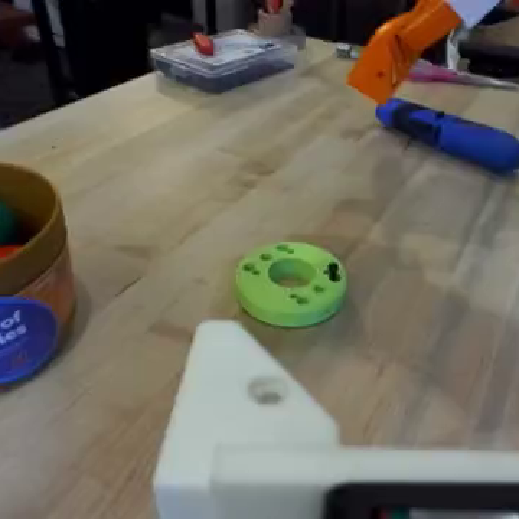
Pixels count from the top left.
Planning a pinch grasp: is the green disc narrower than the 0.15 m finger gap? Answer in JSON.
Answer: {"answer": true}
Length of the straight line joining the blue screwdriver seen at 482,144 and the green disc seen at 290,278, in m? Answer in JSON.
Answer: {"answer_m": 0.317}
